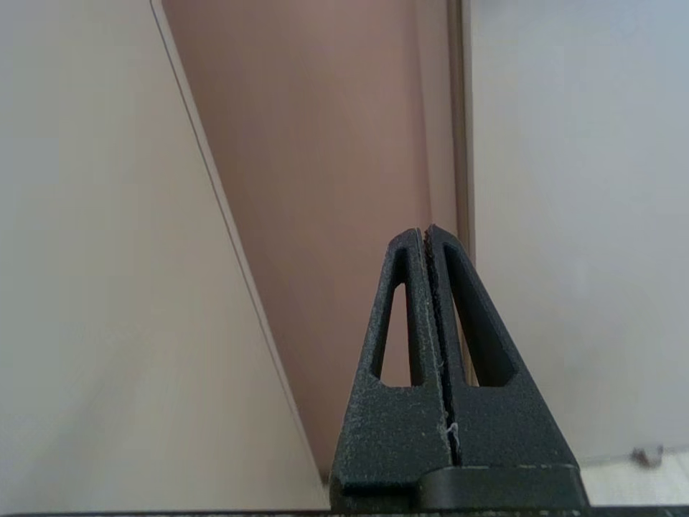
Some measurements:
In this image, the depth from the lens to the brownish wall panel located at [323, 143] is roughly 59.4 cm.
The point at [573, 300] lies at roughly 63.8 cm from the camera.
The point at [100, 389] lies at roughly 27.8 cm from the camera.
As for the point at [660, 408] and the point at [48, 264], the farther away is the point at [660, 408].
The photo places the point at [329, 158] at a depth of 60.3 cm.
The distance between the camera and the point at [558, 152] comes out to 52.7 cm.
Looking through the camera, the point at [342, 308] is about 72.2 cm away.
